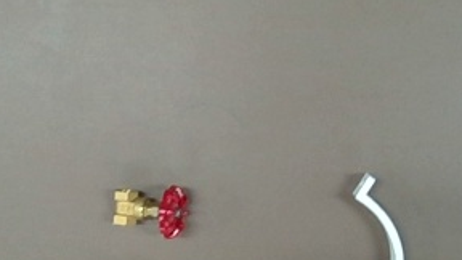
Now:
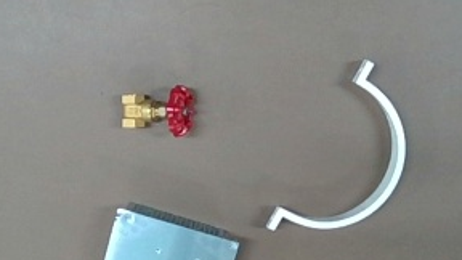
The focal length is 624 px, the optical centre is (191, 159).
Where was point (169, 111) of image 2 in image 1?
[161, 213]
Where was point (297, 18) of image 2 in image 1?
[300, 126]
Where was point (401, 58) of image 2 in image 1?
[404, 175]
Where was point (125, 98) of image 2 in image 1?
[119, 194]
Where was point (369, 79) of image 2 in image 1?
[370, 194]
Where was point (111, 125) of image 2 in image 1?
[102, 220]
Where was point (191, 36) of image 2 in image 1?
[191, 135]
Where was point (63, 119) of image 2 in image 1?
[53, 209]
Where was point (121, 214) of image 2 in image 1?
out of view
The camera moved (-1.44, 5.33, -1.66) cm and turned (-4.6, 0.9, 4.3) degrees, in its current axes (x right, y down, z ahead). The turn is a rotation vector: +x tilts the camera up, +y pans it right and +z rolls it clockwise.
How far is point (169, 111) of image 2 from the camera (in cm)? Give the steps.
Match in image 1: (161, 213)
Lens distortion: small
With the camera's turn undone = (161, 213) rotated by (4.6, -0.9, -4.3) degrees = (154, 165)
Disparity in y = 165 − 111 = 54 px
Pixels from centre = 165 − 159 = 6 px
Depth = (focal length × move down − pixels from centre × move ahead) ÷ disparity = (624 × 5.33 − 6 × (-1.66)) ÷ 54 = (3325.92 − (-9.96)) ÷ 54 = 3335.88 ÷ 54 = 61.8 cm
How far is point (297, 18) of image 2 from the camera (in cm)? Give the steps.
Match in image 1: (300, 126)
Lens distortion: small
With the camera's turn undone = (300, 126) rotated by (4.6, -0.9, -4.3) degrees = (286, 68)
Disparity in y = 68 − 18 = 50 px
Pixels from centre = 68 − 159 = -91 px
Depth = (focal length × move down − pixels from centre × move ahead) ÷ disparity = (624 × 5.33 − (-91) × (-1.66)) ÷ 50 = (3325.92 − 151.06) ÷ 50 = 3174.86 ÷ 50 = 63.5 cm
